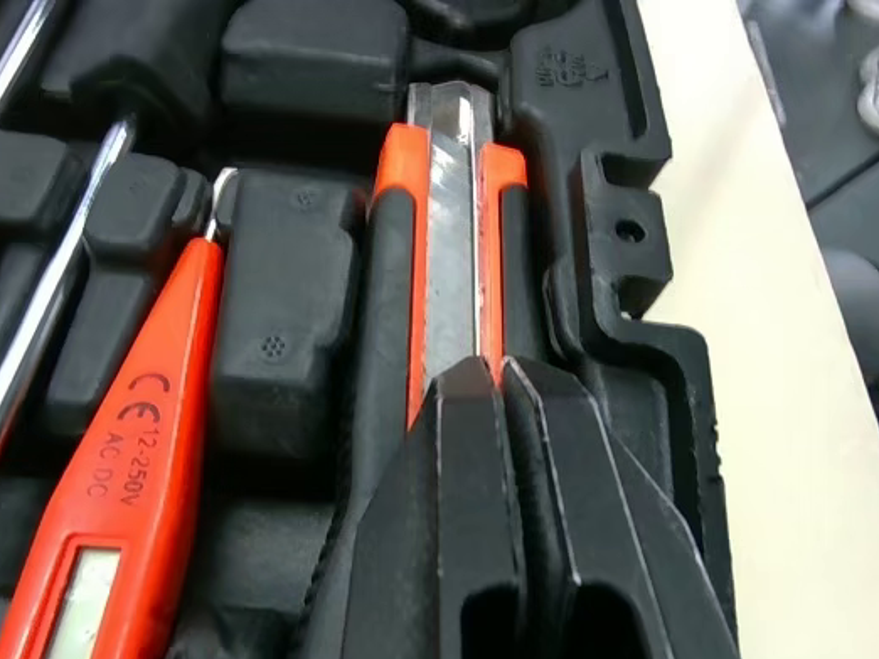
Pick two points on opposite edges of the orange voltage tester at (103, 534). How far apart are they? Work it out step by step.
True size ≈ 1.9 cm
Edges: (44, 513), (186, 565)
Size in pixels = sqrt((186 - 44)^2 + (565 - 513)^2) = 151 px
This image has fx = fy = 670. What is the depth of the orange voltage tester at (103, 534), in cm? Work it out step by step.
Distance = focal length * true size / size in pixels = 670 * 1.9 / 151 = 8.4 cm
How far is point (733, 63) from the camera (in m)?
0.179
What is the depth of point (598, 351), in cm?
10.5
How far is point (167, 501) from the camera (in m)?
0.090
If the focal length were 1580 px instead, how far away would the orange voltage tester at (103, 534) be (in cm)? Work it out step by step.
Distance = focal length * true size / size in pixels = 1580 * 1.9 / 151 = 19.9 cm
